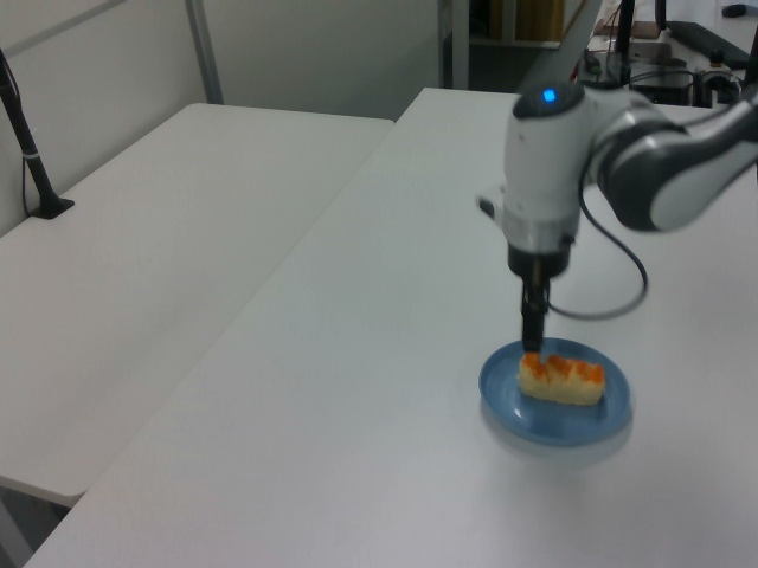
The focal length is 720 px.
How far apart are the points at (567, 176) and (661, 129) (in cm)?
9.9
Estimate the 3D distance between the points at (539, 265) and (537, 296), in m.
0.05
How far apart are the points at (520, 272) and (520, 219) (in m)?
0.09
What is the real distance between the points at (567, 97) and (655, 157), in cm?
10.2
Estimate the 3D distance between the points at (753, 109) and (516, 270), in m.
0.30
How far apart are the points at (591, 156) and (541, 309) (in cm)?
18.9
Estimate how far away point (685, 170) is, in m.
0.67
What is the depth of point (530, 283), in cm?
85.8
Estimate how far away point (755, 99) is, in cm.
67.3
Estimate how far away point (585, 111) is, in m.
0.71
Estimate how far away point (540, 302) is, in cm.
87.1
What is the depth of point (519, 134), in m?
0.73
